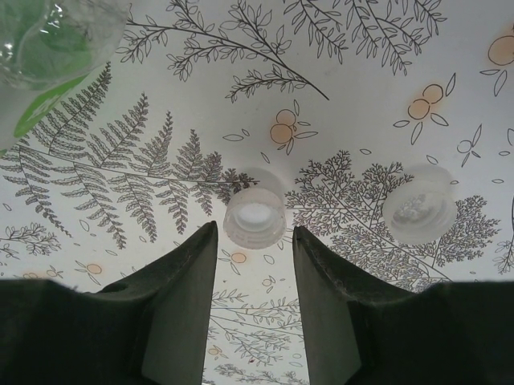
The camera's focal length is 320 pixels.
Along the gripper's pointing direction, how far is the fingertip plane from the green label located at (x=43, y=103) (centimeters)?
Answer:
0.7 cm
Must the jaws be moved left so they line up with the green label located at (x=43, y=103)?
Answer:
yes
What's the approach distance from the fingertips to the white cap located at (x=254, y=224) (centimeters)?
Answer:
1.4 cm
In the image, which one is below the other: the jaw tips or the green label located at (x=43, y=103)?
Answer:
the jaw tips
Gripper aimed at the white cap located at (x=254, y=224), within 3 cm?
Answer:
yes
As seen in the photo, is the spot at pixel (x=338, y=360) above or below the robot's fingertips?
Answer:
below
